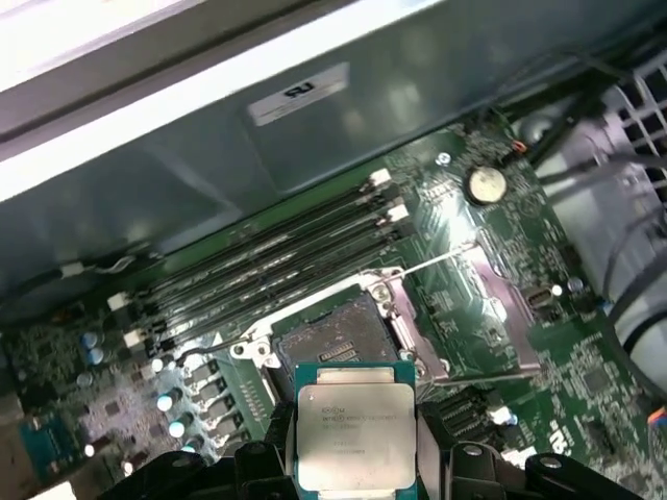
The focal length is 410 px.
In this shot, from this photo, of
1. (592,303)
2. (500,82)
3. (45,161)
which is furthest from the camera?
(592,303)

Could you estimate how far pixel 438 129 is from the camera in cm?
23.3

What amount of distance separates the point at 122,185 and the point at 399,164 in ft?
0.493

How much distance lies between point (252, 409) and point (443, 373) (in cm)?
10.3

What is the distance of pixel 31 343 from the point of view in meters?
0.223

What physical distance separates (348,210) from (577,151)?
14.9cm

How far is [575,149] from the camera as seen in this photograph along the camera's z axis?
25.1cm

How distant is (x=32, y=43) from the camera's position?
241 millimetres

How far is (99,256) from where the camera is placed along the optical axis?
0.610 ft

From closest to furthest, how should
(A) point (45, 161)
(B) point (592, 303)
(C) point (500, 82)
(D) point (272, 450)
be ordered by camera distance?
1. (A) point (45, 161)
2. (D) point (272, 450)
3. (C) point (500, 82)
4. (B) point (592, 303)

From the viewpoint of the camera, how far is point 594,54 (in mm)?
232

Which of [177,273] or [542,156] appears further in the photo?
[542,156]

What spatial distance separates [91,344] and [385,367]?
6.21 inches

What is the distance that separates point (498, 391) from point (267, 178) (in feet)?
0.547

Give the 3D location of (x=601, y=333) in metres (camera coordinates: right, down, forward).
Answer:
(0.150, 0.043, 0.227)

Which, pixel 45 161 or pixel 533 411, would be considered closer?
pixel 45 161

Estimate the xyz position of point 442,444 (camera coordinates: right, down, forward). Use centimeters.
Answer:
(3.1, 5.2, 11.4)

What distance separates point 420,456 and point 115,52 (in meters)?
0.143

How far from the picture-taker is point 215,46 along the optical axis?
3.08 inches

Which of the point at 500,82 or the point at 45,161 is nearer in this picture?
the point at 45,161

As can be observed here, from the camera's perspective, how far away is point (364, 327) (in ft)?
0.728

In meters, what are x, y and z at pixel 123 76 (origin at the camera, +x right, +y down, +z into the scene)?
(-0.039, -0.034, 0.076)

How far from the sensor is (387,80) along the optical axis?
0.137 metres
